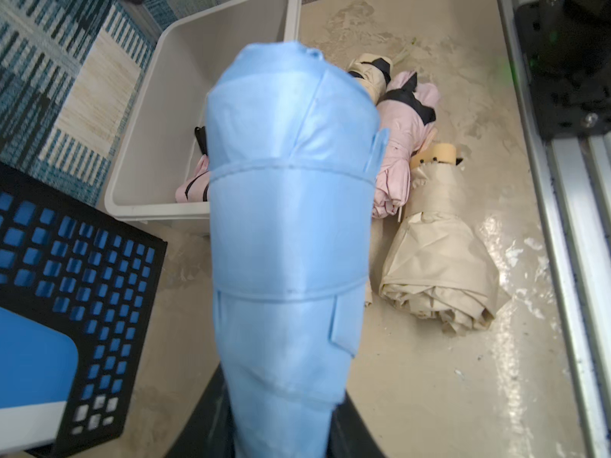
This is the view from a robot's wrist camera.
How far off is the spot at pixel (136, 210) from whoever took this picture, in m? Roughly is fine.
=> Approximately 0.25 m
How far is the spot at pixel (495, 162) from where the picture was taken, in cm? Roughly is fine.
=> Approximately 33 cm
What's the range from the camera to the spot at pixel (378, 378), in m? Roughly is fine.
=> Approximately 0.28 m
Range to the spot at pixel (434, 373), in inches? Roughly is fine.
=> Approximately 11 in
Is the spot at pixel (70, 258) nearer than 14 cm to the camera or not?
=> No
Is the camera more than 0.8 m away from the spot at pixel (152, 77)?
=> No
